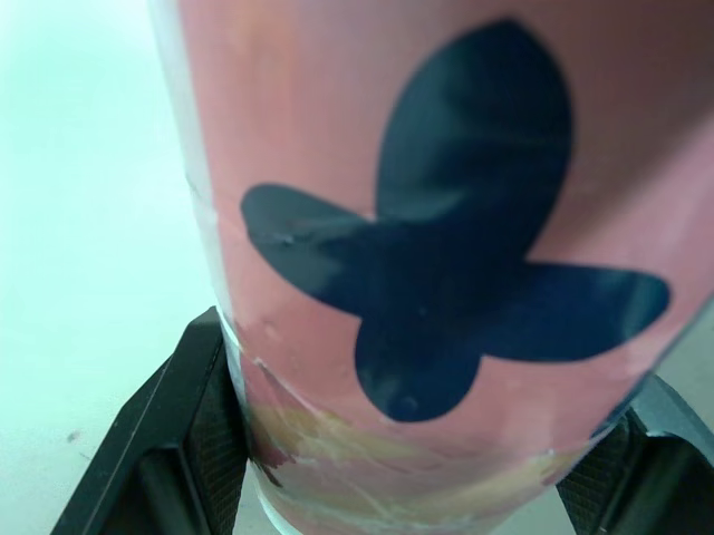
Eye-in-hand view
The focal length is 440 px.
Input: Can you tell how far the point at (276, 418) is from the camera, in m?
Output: That's 0.061 m.
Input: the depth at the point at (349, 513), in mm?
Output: About 66 mm from the camera.
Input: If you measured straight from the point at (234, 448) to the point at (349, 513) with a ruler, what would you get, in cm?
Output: I get 2.1 cm.
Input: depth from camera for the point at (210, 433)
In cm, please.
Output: The camera is 6.4 cm from the point at (210, 433).
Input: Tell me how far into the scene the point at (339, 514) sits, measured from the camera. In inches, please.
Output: I'd say 2.6 in.
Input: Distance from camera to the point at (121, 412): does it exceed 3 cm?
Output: Yes
